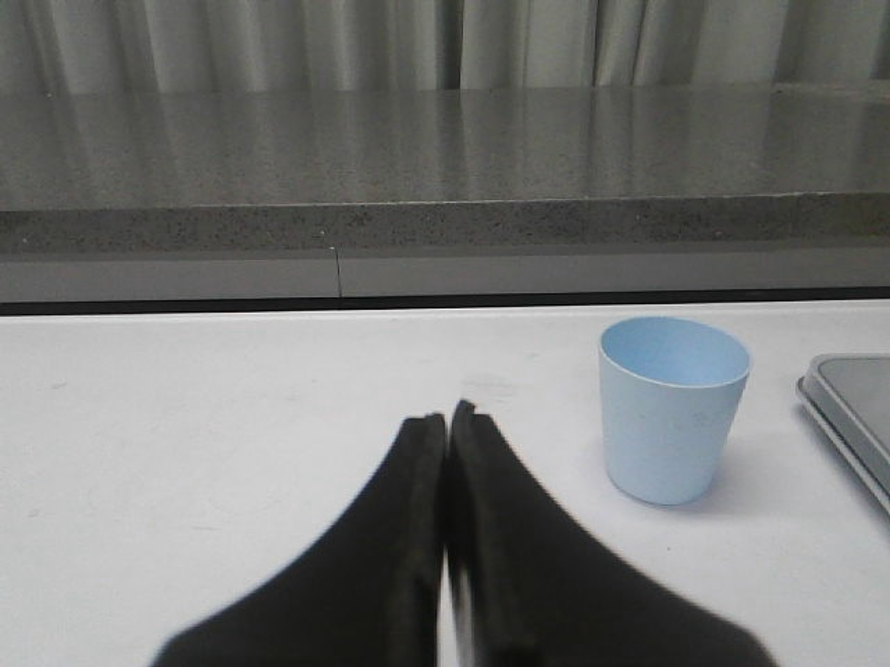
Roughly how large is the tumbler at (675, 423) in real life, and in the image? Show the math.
Real span ≈ 10.3 cm
Opposite edges: (675, 317), (675, 505)
Span in pixels = 505 - 317 = 188 px
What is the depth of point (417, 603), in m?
0.070
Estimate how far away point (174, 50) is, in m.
1.105
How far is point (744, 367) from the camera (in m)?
0.348
